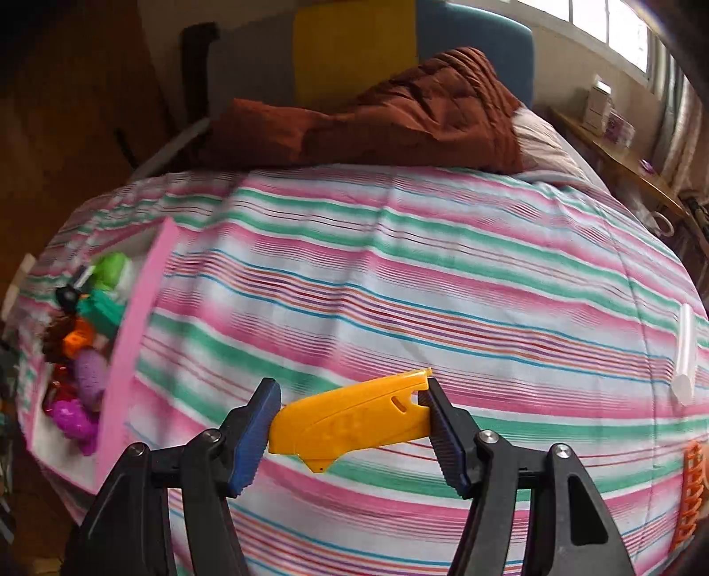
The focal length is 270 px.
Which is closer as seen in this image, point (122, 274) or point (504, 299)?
point (504, 299)

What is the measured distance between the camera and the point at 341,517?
0.414 ft

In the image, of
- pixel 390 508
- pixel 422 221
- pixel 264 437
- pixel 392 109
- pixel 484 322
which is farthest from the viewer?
pixel 392 109

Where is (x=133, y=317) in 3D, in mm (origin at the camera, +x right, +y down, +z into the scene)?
(-191, 7, 187)

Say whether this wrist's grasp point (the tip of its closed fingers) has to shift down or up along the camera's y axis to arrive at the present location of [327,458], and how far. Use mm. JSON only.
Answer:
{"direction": "down", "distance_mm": 25}

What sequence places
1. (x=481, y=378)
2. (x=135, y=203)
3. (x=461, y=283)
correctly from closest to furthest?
(x=481, y=378), (x=461, y=283), (x=135, y=203)

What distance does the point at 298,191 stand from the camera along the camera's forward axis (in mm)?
300

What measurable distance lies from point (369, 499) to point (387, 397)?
0.280 feet

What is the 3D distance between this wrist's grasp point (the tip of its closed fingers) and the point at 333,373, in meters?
0.052

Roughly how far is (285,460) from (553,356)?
213mm

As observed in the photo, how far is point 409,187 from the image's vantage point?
292 millimetres

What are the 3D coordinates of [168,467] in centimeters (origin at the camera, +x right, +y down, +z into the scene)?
(-5.6, 4.9, 6.0)

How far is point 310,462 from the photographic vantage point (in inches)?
3.95

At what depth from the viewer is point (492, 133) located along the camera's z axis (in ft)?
0.941

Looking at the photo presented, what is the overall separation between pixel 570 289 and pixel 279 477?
0.297m

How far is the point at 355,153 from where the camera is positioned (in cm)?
31.0

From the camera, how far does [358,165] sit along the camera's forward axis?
0.325 meters

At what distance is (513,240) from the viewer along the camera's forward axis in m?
0.240

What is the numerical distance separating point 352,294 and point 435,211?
0.141 metres

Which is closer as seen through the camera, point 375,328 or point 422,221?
point 375,328

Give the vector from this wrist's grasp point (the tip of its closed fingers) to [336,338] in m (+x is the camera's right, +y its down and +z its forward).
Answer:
(-0.010, -0.016, 0.064)

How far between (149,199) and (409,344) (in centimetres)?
48.5

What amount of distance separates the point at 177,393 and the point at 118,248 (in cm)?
26.2

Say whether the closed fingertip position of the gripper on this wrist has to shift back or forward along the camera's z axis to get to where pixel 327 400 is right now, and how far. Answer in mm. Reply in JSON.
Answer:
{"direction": "back", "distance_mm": 28}

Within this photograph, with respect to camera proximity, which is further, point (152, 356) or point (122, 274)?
point (122, 274)

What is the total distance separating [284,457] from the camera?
0.148 metres

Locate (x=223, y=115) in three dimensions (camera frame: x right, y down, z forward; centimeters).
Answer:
(-17.3, -26.9, 27.8)
